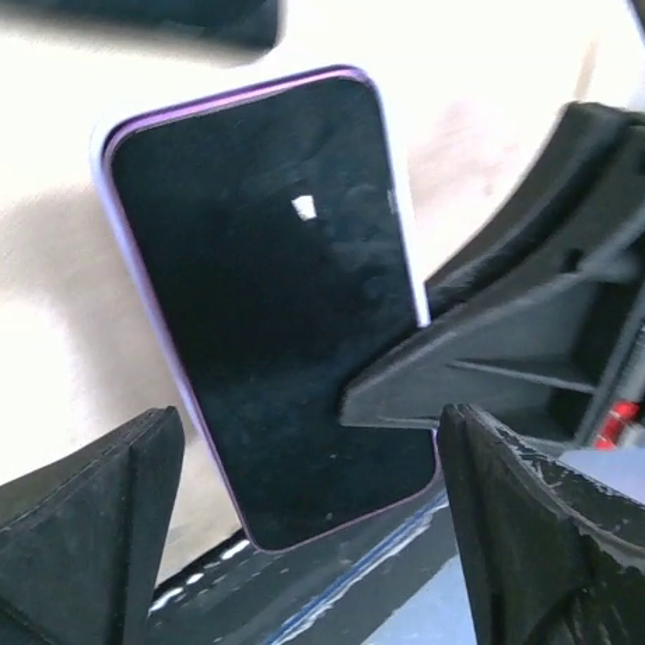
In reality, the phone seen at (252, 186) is 7.2 cm wide.
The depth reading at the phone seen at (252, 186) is 14.8 cm.
